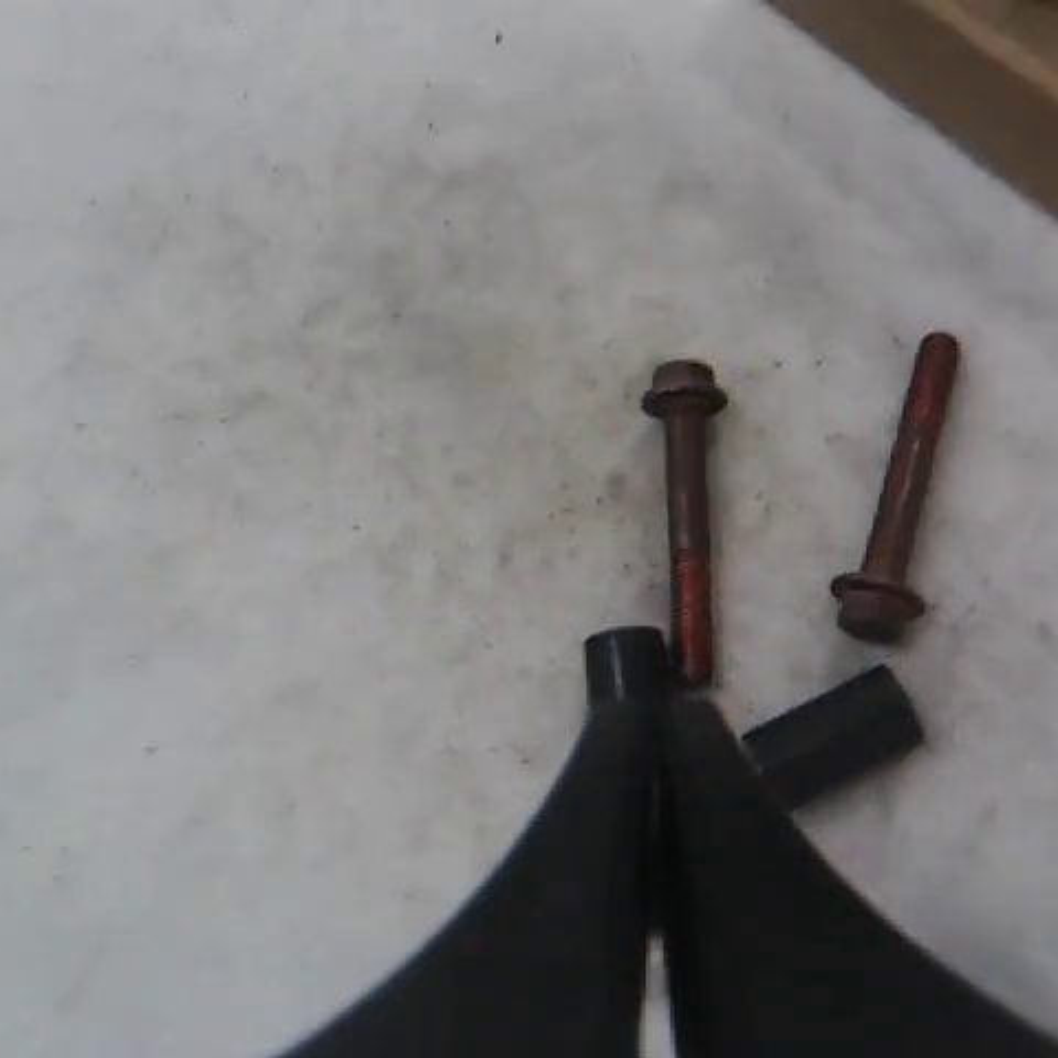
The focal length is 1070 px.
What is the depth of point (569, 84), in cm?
30.0
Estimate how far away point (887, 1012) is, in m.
0.06
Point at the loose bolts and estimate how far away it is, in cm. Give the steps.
Position in the image: (686, 519)
Edges: (684, 360), (684, 684)
Span in the image = 684 - 360 = 324 px
Real span: about 7.4 cm
Distance from the camera = focal length * real span / span in the image = 1070 * 7.4 / 324 = 24.4 cm
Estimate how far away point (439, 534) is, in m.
0.26
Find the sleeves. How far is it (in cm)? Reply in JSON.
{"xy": [834, 737], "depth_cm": 21.4}
